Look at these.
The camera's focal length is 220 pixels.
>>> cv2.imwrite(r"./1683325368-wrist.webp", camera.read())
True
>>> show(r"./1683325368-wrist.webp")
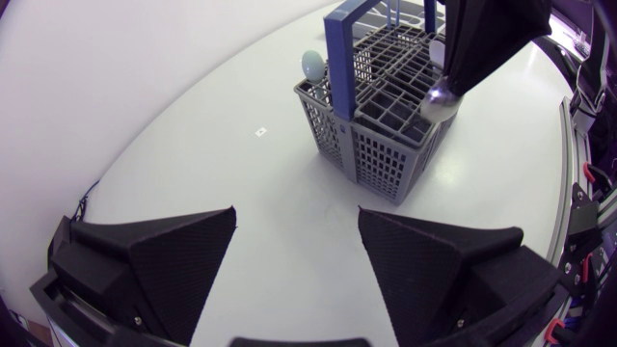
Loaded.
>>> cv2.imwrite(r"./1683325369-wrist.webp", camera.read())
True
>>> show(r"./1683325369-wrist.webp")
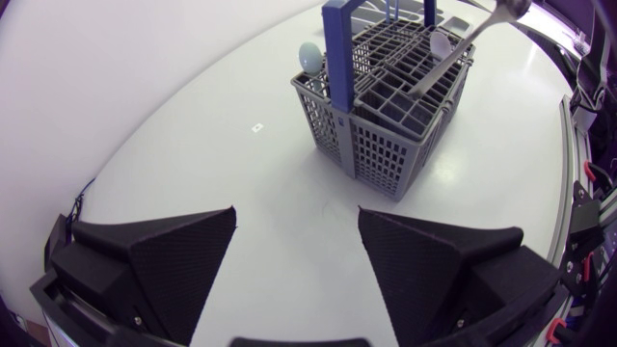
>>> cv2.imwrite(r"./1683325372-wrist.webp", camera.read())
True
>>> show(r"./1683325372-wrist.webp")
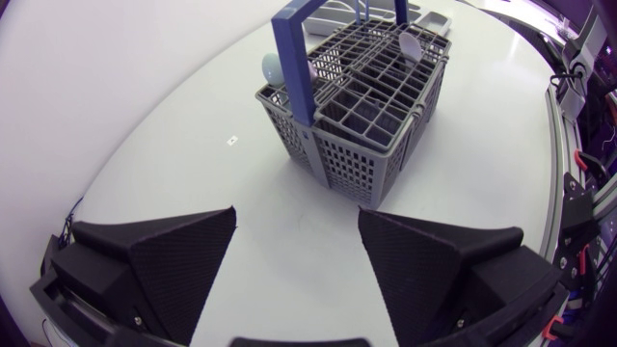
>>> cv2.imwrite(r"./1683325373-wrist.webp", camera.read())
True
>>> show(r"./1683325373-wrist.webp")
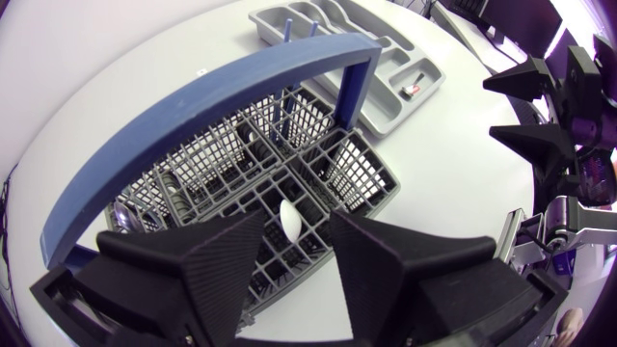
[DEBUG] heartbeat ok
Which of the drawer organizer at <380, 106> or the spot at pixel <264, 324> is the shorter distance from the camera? spot at pixel <264, 324>
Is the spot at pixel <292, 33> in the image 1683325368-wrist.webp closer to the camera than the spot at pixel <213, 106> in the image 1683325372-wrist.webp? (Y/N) N
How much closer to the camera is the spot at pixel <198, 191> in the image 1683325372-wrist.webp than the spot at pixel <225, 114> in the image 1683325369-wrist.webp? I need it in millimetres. 101
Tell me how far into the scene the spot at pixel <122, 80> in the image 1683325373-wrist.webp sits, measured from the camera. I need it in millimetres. 346
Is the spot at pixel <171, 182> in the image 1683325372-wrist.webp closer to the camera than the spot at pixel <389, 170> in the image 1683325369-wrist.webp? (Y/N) N
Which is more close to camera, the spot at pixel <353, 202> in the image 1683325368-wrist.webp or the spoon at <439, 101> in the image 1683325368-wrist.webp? spoon at <439, 101> in the image 1683325368-wrist.webp
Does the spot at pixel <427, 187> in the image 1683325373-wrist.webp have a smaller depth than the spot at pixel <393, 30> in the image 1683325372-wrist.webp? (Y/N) N
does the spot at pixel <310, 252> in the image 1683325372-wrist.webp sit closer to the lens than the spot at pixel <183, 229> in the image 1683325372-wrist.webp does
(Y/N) N
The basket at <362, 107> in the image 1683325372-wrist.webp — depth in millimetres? 173
